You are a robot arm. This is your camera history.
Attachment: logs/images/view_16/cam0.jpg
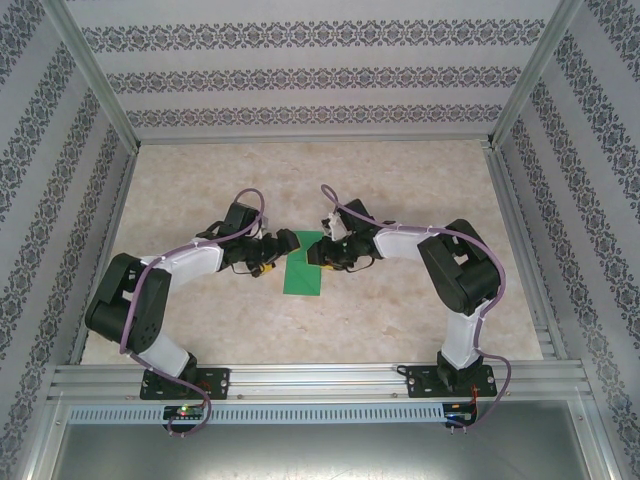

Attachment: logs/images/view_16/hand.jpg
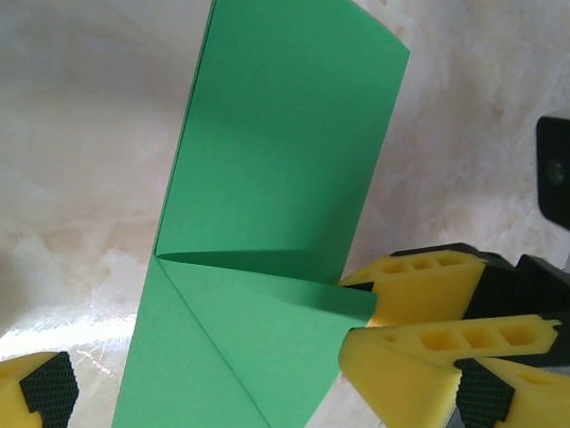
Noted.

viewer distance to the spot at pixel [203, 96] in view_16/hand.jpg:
12.1 centimetres
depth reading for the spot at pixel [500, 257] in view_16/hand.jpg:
18.6 centimetres
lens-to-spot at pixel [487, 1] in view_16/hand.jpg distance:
22.5 centimetres
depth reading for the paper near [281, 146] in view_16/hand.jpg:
14.7 centimetres
